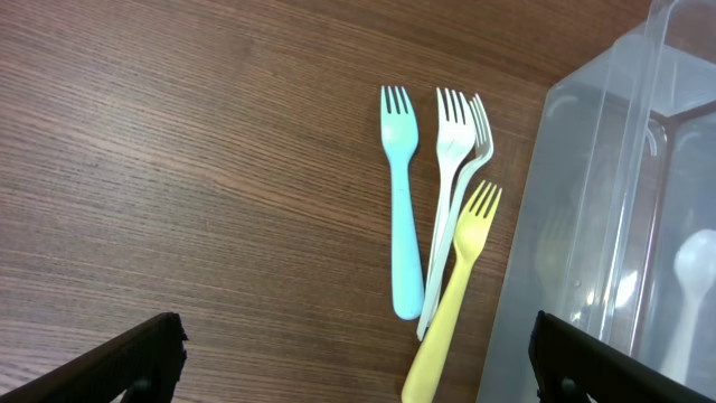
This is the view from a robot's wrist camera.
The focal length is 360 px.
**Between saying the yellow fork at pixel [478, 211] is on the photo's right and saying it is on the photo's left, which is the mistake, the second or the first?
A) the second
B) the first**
A) the second

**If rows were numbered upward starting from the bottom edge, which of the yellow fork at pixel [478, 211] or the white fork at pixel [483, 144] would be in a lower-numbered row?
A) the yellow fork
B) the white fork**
A) the yellow fork

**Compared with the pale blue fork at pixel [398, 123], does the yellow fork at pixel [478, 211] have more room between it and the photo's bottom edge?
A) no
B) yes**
A) no

